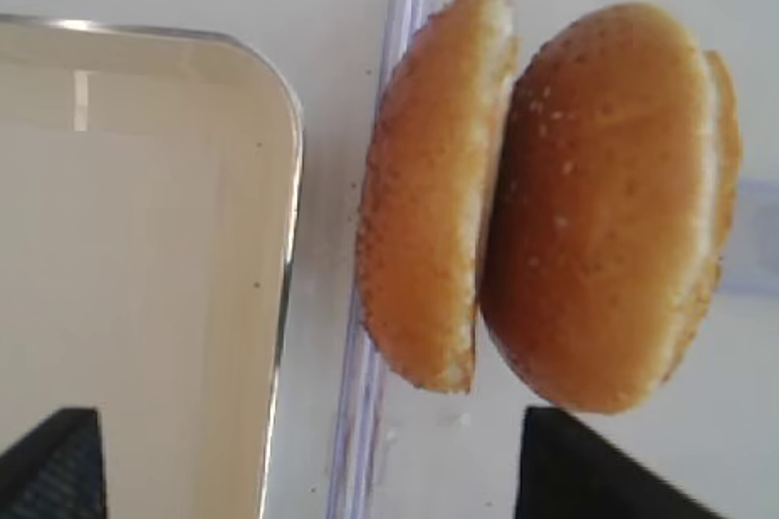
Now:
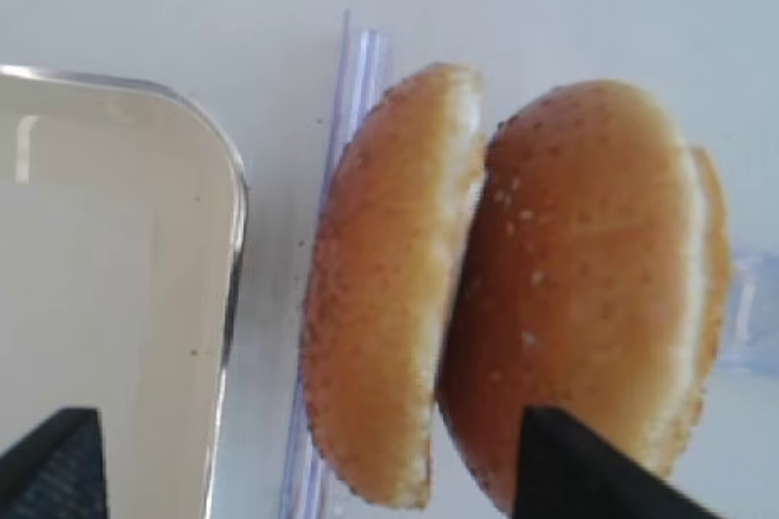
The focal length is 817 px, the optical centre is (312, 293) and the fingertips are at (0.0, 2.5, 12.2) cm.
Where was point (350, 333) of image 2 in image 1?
[400, 215]
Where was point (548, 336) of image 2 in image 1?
[578, 218]
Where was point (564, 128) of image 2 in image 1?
[589, 40]
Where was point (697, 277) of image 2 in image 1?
[711, 155]
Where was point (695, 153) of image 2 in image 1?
[708, 54]
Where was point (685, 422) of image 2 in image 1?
[706, 287]
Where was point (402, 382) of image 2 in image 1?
[447, 250]
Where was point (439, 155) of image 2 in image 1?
[476, 54]
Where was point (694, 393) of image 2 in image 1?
[712, 261]
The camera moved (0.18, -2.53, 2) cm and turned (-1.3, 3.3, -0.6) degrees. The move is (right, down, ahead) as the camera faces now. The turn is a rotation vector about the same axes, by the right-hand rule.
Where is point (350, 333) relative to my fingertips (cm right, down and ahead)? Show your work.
Match in image 1: (400, 215)
Lens distortion: small
With the camera's turn undone = (400, 215) rotated by (1.3, -3.3, 0.6) degrees = (354, 197)
Shift in y = 197 - 333 = -136 px
Pixels from centre = 197 - 293 = -96 px
Depth = (focal length · move down - pixels from centre · move ahead) / shift = (817 · (-2.53) - (-96) · 2) / (-136) = (-2067.01 - (-192)) / (-136) = -1875.01 / (-136) = 13.8 cm
Right of the camera = (x - centre x) · depth / focal length = (350 - 312) · 13.8 / 817 = 0.6 cm
Down from the camera = (y - centre y) · depth / focal length = (333 - 293) · 13.8 / 817 = 0.7 cm
Offset = (right, down, depth) - fingertips = (0.6, 0.7, 13.8) - (0.0, 2.5, 12.2) = (0.6, -1.8, 1.6) cm
Is that point where the fingertips would close? no
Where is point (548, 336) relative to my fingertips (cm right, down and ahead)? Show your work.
Match in image 1: (578, 218)
Lens distortion: small
With the camera's turn undone = (578, 218) rotated by (1.3, -3.3, 0.6) degrees = (528, 203)
Shift in y = 203 - 336 = -133 px
Pixels from centre = 203 - 293 = -90 px
Depth = (focal length · move down - pixels from centre · move ahead) / shift = (817 · (-2.53) - (-90) · 2) / (-133) = (-2067.01 - (-180)) / (-133) = -1887.01 / (-133) = 14.2 cm
Right of the camera = (x - centre x) · depth / focal length = (548 - 312) · 14.2 / 817 = 4.1 cm
Down from the camera = (y - centre y) · depth / focal length = (336 - 293) · 14.2 / 817 = 0.7 cm
Offset = (right, down, depth) - fingertips = (4.1, 0.7, 14.2) - (0.0, 2.5, 12.2) = (4.1, -1.8, 2.0) cm
Is that point where the fingertips would close? no
